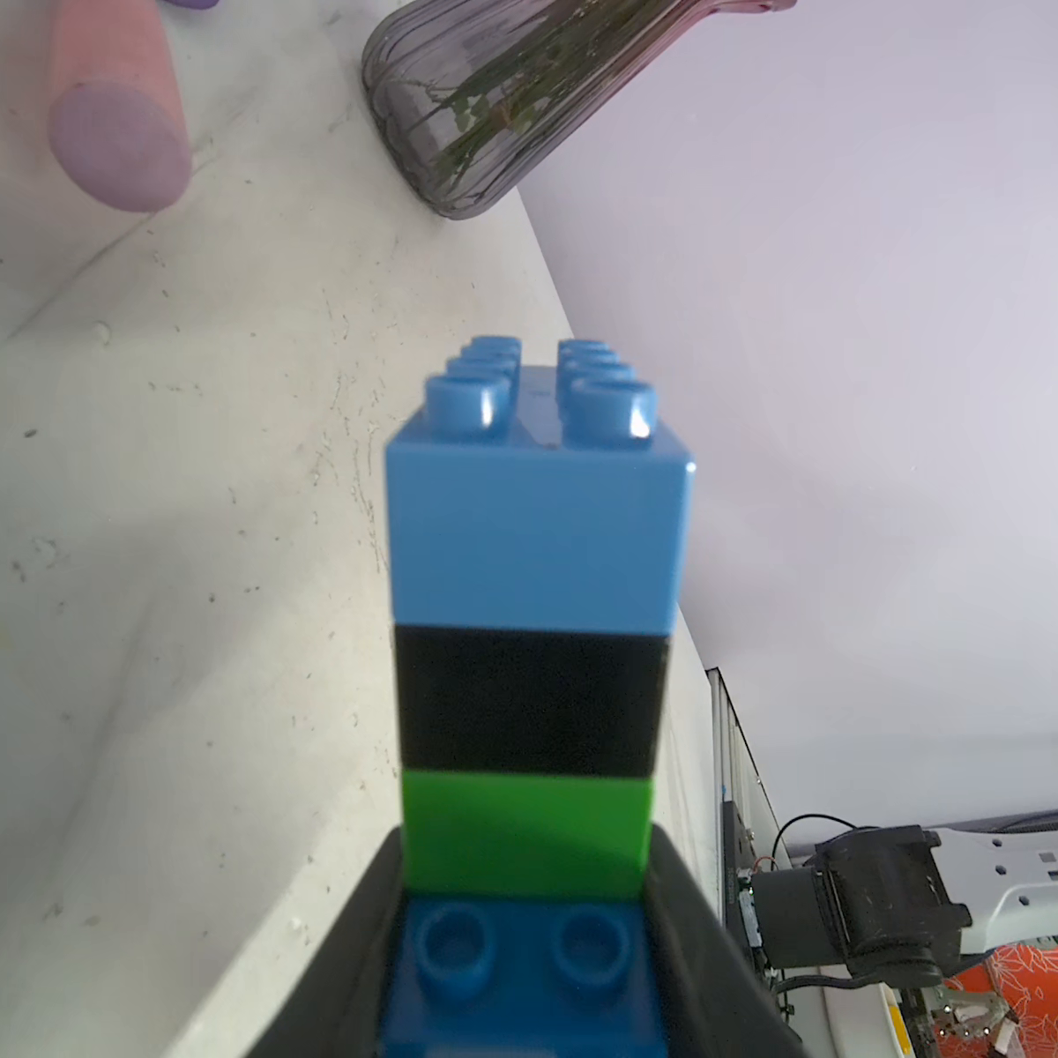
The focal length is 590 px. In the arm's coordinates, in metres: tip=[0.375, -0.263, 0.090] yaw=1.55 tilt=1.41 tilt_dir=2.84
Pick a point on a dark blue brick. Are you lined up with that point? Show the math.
Dark blue brick: at (521, 970)
Going straight down, the gripper lands at: (225, 921)
Offset right in the picture ≈ -0.015 m, after correcting for the viewing angle (in raw pixels, the point is right of the landing spot)
Offset up in the picture ≈ -0.016 m
Picture right, in the arm's axes = (cos(yaw), sin(yaw)) = (cos(1.55), sin(1.55)) = (0.021, 1.000)
Picture up, in the arm's axes = (-sin(yaw), cos(yaw)) = (-1.000, 0.021)
Move = offset right · picture right + offset up · picture up = -0.015 · (0.021, 1.000) + (-0.016) · (-1.000, 0.021) = (0.016, -0.015) m
Target = tip + move = (0.375, -0.263) + (0.016, -0.015) = (0.391, -0.278) m
Distance to move = √(0.016² + (-0.015)²) = 0.022 m
Lined up (within 0.02 m)? 0.022 ≥ 0.02, so no
